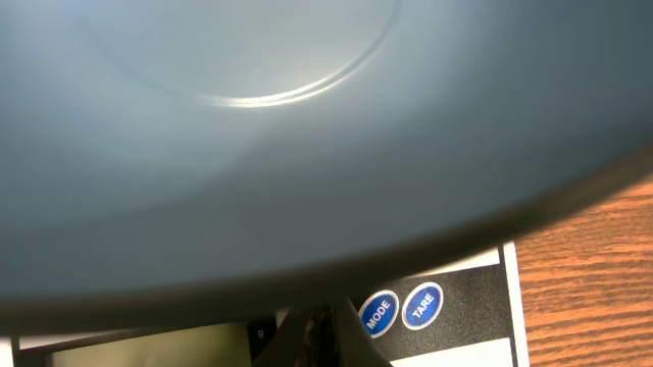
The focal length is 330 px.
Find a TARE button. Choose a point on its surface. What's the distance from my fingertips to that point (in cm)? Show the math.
Where the fingertips would meet: at (325, 301), depth ≈ 9.5 cm
TARE button: at (422, 306), depth ≈ 10.2 cm
Forward = object depth - fingertip depth = 10.2 - 9.5 = 0.7 cm
Right of the fingertips ≈ 3.0 cm
Down from the fingertips ≈ 0.4 cm
Straight-line distance = sqrt(forward^2 + right^2 + down^2) = sqrt(0.7^2 + 3.0^2 + 0.4^2) = 3.1 cm
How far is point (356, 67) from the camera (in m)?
0.119
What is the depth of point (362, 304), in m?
0.100
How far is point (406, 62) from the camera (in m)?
0.122
